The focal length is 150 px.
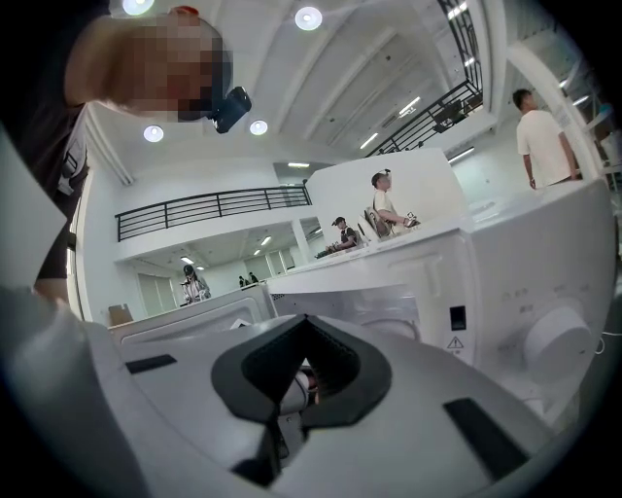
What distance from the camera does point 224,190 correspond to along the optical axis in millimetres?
3766

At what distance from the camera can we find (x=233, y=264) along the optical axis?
235.41 inches

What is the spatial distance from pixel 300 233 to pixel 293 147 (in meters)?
3.58

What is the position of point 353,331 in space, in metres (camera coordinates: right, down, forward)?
(0.026, 0.053, 0.081)

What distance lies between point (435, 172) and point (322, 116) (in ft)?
14.88

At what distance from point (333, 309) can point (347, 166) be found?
3.91m

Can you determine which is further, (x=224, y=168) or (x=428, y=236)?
(x=224, y=168)

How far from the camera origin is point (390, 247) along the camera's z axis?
0.11 meters

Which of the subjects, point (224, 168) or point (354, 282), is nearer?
point (354, 282)

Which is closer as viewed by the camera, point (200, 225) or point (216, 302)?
point (216, 302)

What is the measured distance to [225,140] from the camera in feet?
13.07

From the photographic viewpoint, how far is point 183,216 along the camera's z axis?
3113 millimetres

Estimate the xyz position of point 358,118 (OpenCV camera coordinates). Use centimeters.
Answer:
(190.4, -508.5, 461.9)

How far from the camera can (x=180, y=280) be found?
4.75m

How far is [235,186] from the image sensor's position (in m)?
3.97

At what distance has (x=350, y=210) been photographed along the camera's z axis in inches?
142.85

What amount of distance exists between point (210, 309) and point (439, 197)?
324.2 centimetres

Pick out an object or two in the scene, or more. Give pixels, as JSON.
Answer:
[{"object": "microwave", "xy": [501, 282]}]
